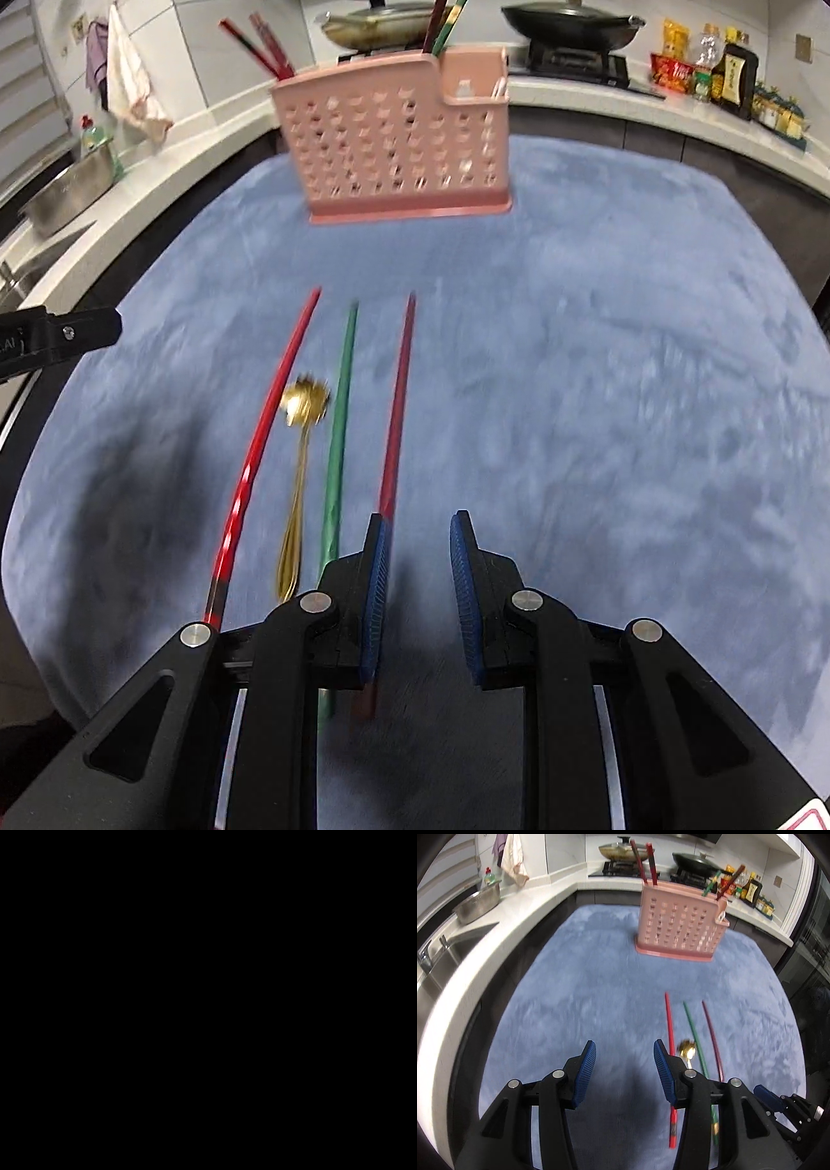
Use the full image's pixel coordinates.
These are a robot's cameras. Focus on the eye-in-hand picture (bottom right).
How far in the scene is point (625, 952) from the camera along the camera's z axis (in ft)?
1.057

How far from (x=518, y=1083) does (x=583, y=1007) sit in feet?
0.614

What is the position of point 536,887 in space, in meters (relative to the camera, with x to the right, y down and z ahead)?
(-0.422, -0.549, 0.526)

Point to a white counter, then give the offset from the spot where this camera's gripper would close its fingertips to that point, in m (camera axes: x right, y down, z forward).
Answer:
[502,921], offset (-0.348, -0.264, 0.181)

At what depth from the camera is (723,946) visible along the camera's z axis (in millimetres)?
378

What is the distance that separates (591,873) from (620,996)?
847 millimetres

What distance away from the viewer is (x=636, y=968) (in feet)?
0.974

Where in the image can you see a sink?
(440, 958)

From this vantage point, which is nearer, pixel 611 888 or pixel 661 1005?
pixel 661 1005

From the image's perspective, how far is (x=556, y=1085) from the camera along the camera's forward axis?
0.217ft

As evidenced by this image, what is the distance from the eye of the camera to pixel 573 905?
597 mm

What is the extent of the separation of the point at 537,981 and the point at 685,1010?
273mm

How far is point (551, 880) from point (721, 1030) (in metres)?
0.839

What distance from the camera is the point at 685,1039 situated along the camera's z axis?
22.0cm

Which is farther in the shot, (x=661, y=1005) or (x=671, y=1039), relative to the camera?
(x=661, y=1005)

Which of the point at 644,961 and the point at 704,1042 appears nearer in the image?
the point at 704,1042

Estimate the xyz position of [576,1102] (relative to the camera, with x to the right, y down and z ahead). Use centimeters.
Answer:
(-2.3, 4.9, 6.3)

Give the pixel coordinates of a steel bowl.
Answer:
(477,905)

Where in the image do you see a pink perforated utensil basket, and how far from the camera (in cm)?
(680, 927), 26.6 cm

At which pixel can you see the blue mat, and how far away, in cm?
[597, 989], 26.6 cm

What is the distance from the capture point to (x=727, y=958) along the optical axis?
0.346 meters

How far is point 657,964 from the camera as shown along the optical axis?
0.308 metres
